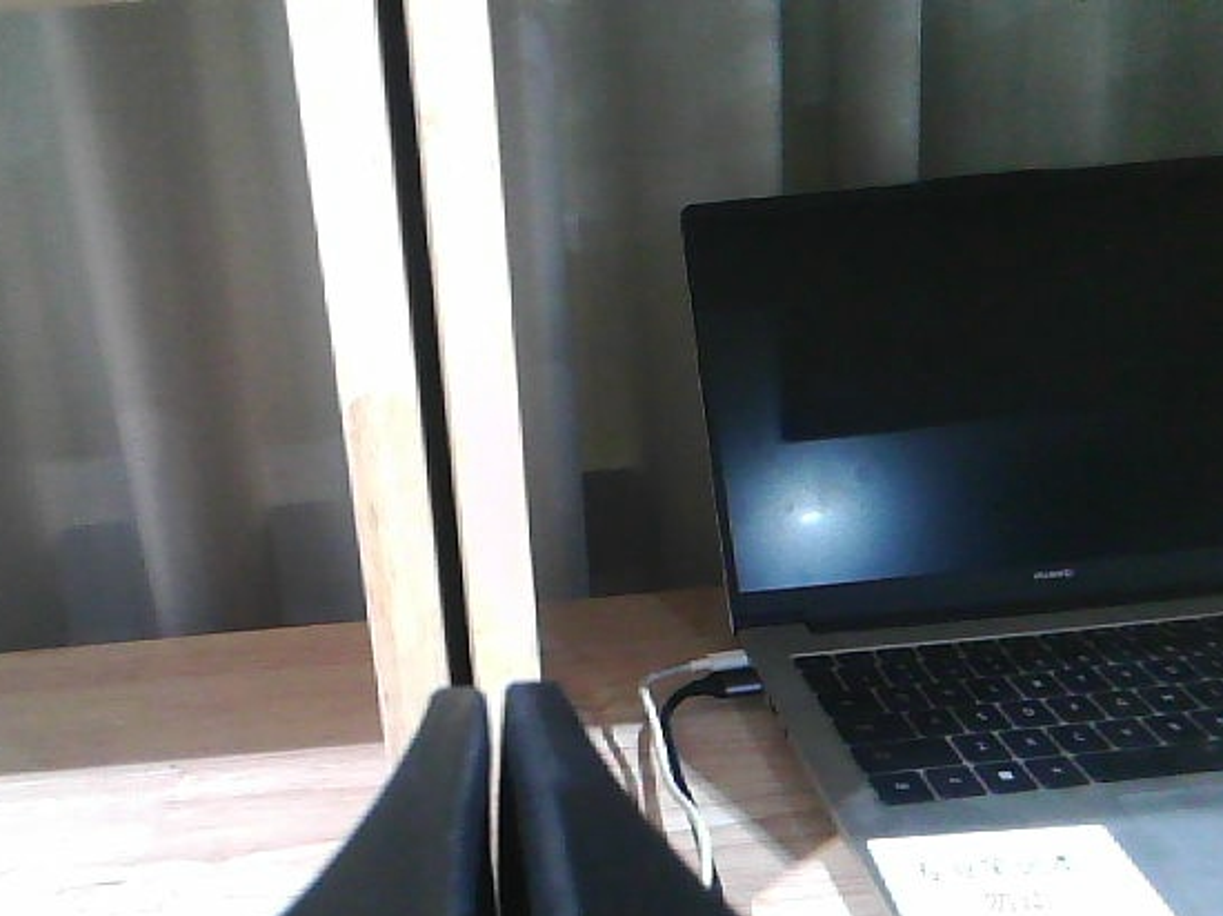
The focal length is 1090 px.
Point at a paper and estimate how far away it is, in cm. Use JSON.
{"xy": [1048, 883], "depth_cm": 35.7}
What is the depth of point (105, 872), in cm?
40.9
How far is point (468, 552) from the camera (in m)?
0.237
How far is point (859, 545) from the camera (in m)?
0.532
